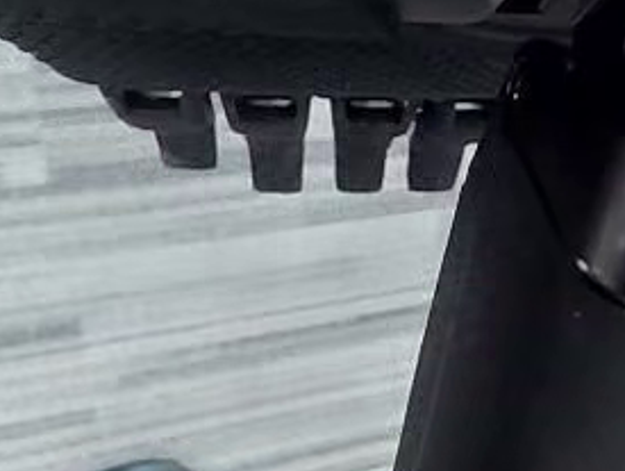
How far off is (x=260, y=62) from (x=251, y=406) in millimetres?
519

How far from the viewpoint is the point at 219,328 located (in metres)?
0.590

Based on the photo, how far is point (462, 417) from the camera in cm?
4.9

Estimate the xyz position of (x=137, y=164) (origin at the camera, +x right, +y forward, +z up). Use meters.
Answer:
(-0.151, 0.612, 0.060)

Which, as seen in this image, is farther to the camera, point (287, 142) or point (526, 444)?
point (287, 142)

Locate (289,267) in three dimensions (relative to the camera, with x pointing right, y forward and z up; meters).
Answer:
(-0.021, 0.610, -0.029)

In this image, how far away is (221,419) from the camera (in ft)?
1.882

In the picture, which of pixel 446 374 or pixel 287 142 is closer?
pixel 446 374

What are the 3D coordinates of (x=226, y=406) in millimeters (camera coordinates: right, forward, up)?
(-74, 576, -146)

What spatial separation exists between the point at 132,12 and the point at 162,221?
554mm

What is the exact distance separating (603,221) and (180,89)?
7.3 cm

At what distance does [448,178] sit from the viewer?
0.136m

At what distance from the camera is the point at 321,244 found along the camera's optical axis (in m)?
0.619

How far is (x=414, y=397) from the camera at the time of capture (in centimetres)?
6.3

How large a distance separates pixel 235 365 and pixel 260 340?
0.098ft

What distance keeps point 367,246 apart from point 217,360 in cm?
16.8

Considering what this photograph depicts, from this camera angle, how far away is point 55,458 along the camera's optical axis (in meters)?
0.551

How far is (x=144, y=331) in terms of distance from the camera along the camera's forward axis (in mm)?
582

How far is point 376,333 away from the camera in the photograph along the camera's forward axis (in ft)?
1.996
